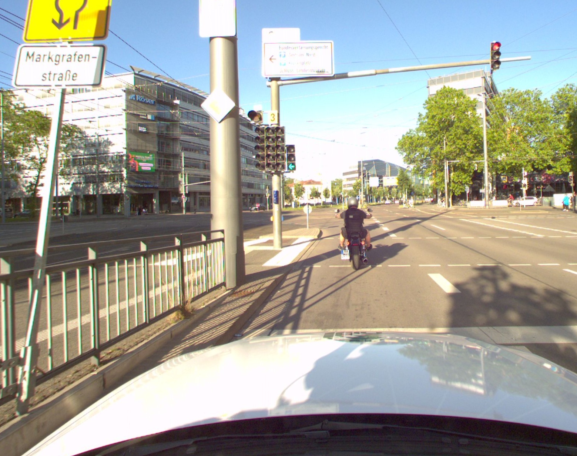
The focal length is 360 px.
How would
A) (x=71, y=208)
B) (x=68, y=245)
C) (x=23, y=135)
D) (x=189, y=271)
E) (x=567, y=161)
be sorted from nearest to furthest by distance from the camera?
(x=189, y=271)
(x=68, y=245)
(x=567, y=161)
(x=23, y=135)
(x=71, y=208)

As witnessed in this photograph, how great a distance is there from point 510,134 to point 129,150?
63802mm

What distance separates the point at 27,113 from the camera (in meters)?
52.5

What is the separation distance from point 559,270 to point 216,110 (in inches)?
290

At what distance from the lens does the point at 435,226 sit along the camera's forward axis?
18365 mm

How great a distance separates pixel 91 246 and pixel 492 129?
2311 inches

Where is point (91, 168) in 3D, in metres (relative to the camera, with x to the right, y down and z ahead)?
(-33.98, -10.73, 69.66)

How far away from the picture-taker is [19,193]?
7695cm

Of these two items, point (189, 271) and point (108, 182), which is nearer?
point (189, 271)

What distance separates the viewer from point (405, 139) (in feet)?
192

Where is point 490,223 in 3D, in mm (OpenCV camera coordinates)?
(11534, -168, 18887)

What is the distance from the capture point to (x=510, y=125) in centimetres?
5254

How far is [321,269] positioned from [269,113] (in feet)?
19.0

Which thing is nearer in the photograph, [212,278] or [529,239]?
[212,278]

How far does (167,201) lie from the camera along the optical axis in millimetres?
75610

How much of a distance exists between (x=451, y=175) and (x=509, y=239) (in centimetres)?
4907

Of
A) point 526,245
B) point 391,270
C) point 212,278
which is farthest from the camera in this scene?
point 526,245

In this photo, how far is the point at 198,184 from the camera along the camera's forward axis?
78.5 meters

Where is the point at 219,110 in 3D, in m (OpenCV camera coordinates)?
(-1.11, -1.94, 6.12)

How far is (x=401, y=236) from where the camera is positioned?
1413cm

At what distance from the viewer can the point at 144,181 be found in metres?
67.8

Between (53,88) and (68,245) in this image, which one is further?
(68,245)

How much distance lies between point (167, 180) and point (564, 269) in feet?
246
